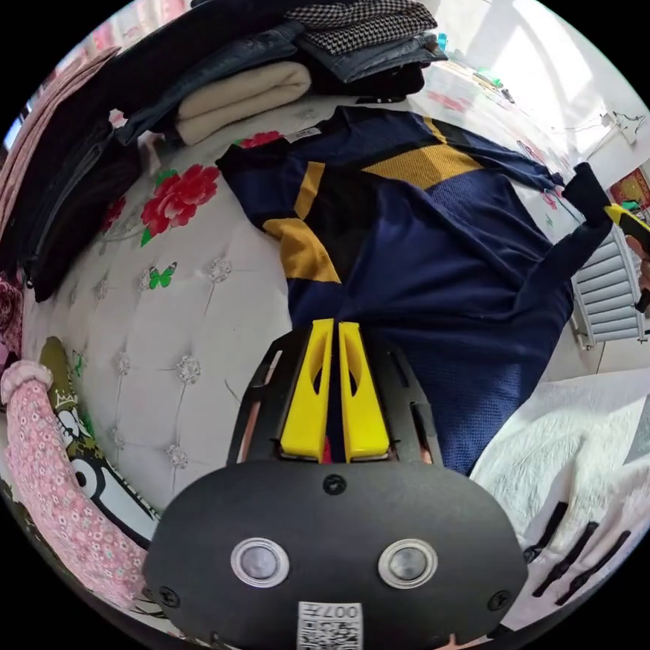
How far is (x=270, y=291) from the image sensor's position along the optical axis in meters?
0.276

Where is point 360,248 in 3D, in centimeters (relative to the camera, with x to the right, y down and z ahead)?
(4.7, -10.4, 27.1)

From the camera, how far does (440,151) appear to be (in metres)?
0.319

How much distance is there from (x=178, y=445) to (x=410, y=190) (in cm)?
54.9

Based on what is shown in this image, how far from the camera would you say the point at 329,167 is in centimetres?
30.7

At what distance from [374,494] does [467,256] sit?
35.6 centimetres

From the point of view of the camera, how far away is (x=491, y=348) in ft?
0.824

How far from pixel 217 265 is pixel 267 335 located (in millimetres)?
132

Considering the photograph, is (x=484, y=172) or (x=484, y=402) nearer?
(x=484, y=402)

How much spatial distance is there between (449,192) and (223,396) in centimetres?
50.3

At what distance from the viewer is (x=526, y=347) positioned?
9.92 inches

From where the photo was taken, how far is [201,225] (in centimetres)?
29.2

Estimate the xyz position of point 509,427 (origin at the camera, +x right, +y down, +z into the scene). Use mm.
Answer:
(307, 175, 239)

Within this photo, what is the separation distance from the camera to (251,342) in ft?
0.869

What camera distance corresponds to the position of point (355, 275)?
263mm

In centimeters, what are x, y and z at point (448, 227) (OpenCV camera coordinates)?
(20.2, -16.0, 28.4)

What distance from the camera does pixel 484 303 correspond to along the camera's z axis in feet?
0.863

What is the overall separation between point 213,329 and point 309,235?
0.185 meters

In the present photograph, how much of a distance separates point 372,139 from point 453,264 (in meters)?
0.309
